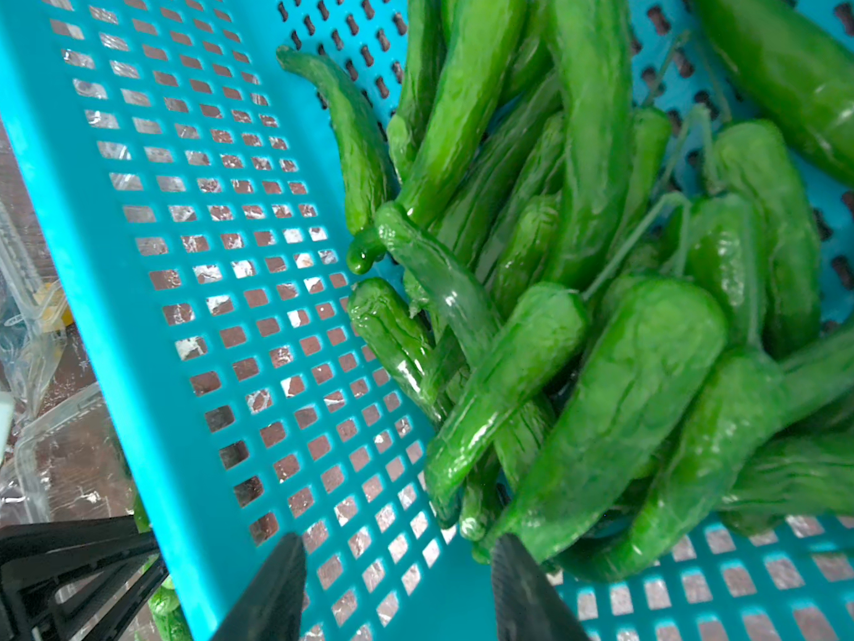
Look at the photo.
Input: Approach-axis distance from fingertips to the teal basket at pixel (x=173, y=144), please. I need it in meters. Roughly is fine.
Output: 0.09 meters along the approach axis.
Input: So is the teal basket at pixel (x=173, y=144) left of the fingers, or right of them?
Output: Easy: left.
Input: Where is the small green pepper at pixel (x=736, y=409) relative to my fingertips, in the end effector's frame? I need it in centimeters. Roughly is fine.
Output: It's 8 centimeters right, 3 centimeters up and 1 centimeter forward.
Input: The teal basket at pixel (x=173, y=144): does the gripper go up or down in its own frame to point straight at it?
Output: In the gripper frame, the vertical direction toward the teal basket at pixel (x=173, y=144) is up.
